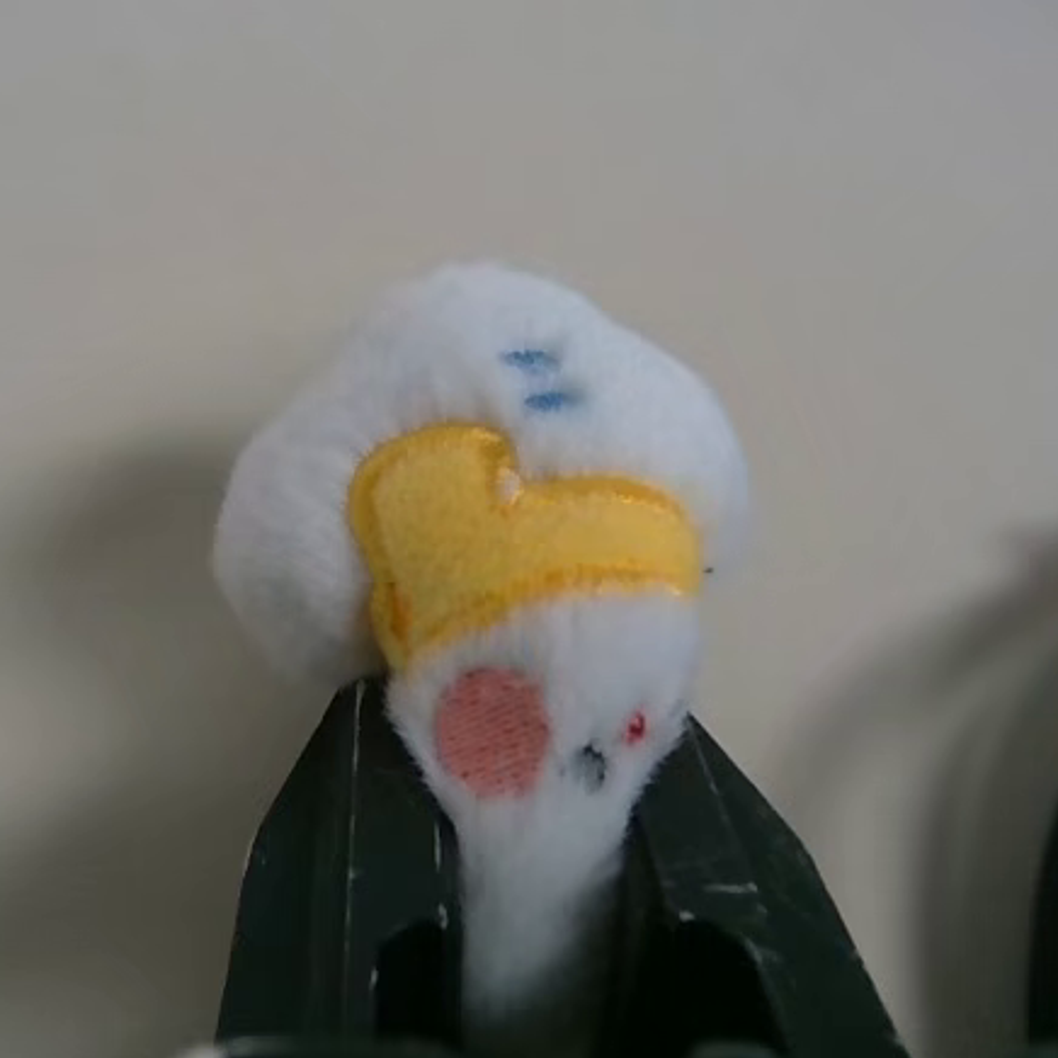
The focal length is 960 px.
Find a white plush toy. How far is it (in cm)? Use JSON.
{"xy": [491, 515], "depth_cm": 7.1}
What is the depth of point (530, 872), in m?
0.066
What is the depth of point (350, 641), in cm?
8.0
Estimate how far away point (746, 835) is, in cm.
6.7
